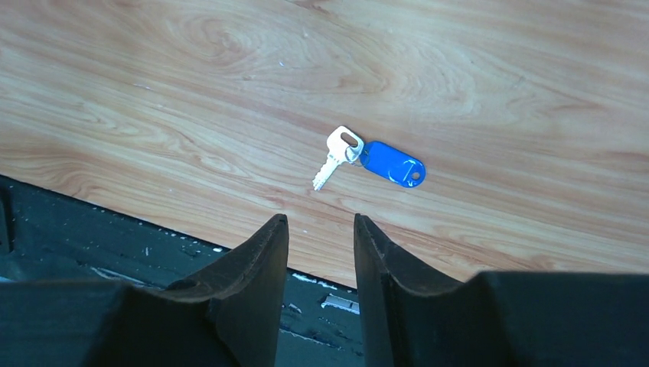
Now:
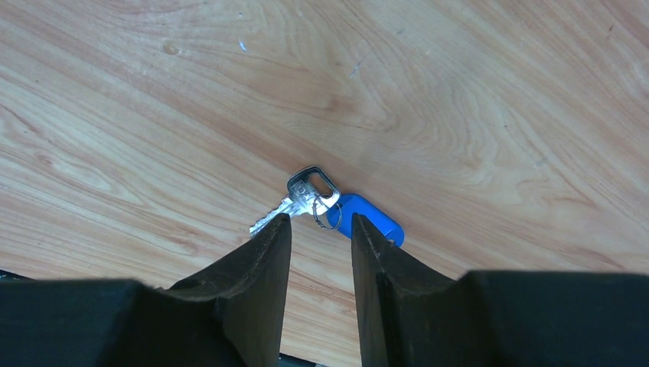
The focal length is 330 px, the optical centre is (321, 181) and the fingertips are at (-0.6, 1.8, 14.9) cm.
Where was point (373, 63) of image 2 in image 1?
[358, 49]
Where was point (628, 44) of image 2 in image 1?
out of view
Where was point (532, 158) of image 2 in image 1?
[509, 80]
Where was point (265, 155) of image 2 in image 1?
[310, 127]
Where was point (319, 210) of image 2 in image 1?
[353, 158]
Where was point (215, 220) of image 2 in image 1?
[290, 179]
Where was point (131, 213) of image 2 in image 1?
[242, 184]
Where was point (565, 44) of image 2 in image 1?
out of view
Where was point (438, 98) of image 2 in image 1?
[410, 57]
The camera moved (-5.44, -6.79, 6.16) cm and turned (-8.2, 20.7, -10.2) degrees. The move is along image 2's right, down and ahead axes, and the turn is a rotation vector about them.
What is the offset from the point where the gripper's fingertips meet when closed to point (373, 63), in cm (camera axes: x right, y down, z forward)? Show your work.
Match in image 1: (358, 49)
Lens distortion: small
With the camera's turn undone = (358, 49) rotated by (8.2, -20.7, 10.2) degrees = (265, -13)
Parallax in x = 265 - 373 = -108 px
Pixels from centre = 265 - 321 = -56 px
Depth = (focal length * move right - pixels from centre * move ahead) / parallax = (330 * (-5.44) - (-56) * 6.16) / (-108) = (-1795.2 - (-344.96)) / (-108) = -1450.24 / (-108) = 13.4 cm
Right of the camera = (x - centre x) * depth / focal length = (373 - 321) * 13.4 / 330 = 2.1 cm
Down from the camera = (y - centre y) * depth / focal length = (63 - 181) * 13.4 / 330 = -4.8 cm
From the fingertips = (right, down, depth) - fingertips = (2.1, -4.8, 13.4) - (-0.6, 1.8, 14.9) = (2.7, -6.6, -1.5) cm
Between the fingers? no
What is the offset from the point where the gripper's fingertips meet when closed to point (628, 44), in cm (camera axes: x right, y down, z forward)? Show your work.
Match in image 1: out of view, so can't triangulate
Estimated depth: about 14.1 cm
Right of the camera: about 13.3 cm
Down from the camera: about -5.9 cm
From the fingertips = (right, down, depth) - fingertips = (13.3, -5.9, 14.1) - (-0.6, 1.8, 14.9) = (13.9, -7.7, -0.8) cm
Between the fingers? no
